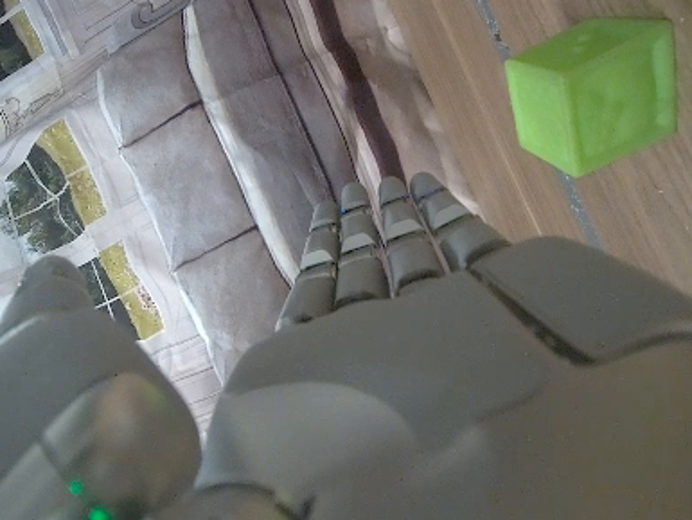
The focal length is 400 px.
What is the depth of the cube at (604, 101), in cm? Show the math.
Real size ≈ 7.0 cm
Edge pixels: (571, 28), (628, 154)
Apparent size = √((628 - 571)² + (154 - 28)²) = 138 px
Depth = focal length × real size / apparent size = 400 × 7.0 / 138 = 20.3 cm
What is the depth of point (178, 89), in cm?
58.4
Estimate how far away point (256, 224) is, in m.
0.58
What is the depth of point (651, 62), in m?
0.19
